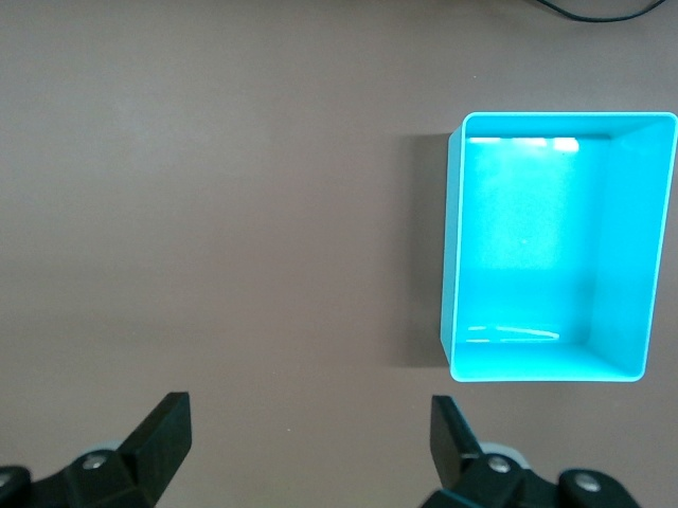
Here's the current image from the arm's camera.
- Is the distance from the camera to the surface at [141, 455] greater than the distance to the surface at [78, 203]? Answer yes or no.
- No.
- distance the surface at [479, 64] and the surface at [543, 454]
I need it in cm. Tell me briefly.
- approx 58.5 centimetres
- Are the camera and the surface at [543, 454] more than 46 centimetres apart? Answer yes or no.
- Yes.
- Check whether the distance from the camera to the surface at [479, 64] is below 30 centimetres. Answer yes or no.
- No.
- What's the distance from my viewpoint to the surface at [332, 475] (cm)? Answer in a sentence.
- It's roughly 64.1 centimetres from the lens.
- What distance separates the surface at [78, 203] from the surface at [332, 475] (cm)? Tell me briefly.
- About 55.4 centimetres, straight-line.
